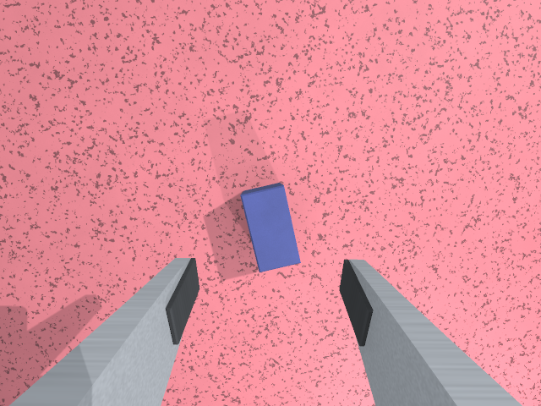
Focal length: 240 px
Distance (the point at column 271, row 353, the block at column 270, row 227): 15.9 cm.
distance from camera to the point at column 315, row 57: 22.4 cm.
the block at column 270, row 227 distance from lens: 19.9 cm.
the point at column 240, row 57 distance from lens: 22.2 cm.
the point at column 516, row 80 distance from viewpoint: 23.6 cm.
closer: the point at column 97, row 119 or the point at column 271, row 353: The point at column 97, row 119.
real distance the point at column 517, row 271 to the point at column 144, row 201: 40.4 cm.
